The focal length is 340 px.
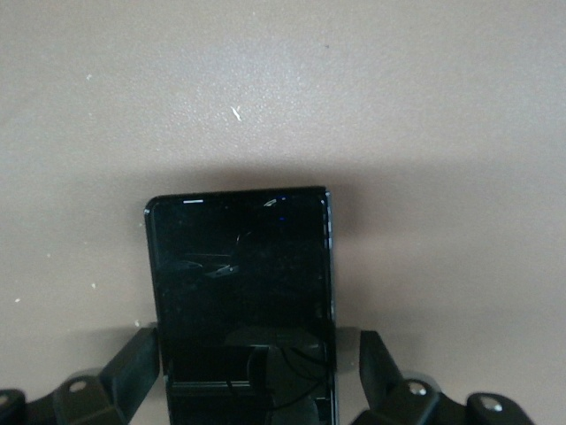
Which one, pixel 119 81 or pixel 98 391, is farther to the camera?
pixel 119 81

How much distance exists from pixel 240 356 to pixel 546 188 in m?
0.14

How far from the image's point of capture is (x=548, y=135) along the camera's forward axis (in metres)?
0.13

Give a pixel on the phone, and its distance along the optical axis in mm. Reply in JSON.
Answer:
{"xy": [240, 305], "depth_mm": 133}

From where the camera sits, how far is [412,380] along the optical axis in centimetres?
10.8

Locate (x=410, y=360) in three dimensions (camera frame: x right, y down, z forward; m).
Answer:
(0.056, 0.065, 0.150)

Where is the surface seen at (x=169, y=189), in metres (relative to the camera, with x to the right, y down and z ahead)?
(-0.047, -0.010, 0.138)

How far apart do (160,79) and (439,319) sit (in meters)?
0.15

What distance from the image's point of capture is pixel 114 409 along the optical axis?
91mm

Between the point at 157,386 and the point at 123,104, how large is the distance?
12.3cm

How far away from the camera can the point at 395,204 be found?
139 millimetres

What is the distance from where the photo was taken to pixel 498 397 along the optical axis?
0.10 metres

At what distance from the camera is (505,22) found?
0.13 meters

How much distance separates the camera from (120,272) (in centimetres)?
14.4

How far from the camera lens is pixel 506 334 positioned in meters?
0.15

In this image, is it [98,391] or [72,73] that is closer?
[98,391]

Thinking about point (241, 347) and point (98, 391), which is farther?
point (241, 347)

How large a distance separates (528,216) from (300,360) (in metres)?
0.11
